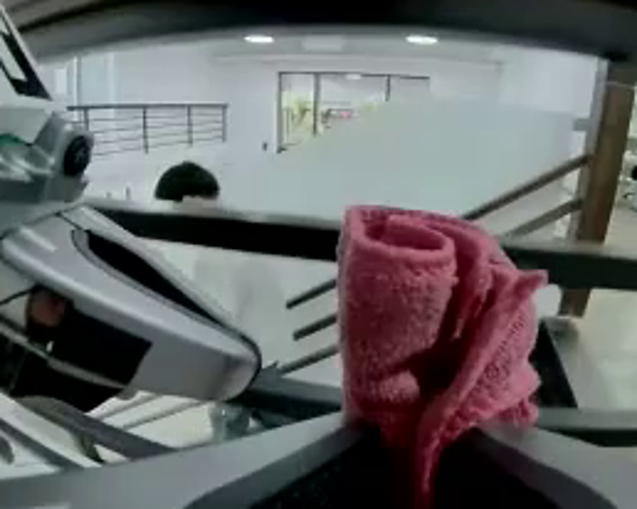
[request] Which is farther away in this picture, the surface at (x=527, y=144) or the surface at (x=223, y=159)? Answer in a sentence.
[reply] Between the surface at (x=527, y=144) and the surface at (x=223, y=159), the more distant from the lens is the surface at (x=223, y=159).
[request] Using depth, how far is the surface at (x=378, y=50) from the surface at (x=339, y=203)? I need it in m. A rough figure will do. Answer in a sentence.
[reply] From the surface at (x=378, y=50) to the surface at (x=339, y=203) it is 5.7 metres.
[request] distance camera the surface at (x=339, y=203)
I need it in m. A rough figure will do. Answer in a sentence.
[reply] The camera's distance to the surface at (x=339, y=203) comes out to 1.7 metres.
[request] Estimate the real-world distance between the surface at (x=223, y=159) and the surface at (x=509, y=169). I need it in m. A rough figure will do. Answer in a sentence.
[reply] Measured in 3D, the distance from the surface at (x=223, y=159) to the surface at (x=509, y=169) is 7.0 metres.
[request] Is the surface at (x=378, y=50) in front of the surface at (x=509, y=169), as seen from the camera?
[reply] No.
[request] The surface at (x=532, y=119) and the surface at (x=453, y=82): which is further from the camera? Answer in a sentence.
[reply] In terms of distance to the camera, between the surface at (x=532, y=119) and the surface at (x=453, y=82) the larger belongs to the surface at (x=453, y=82).
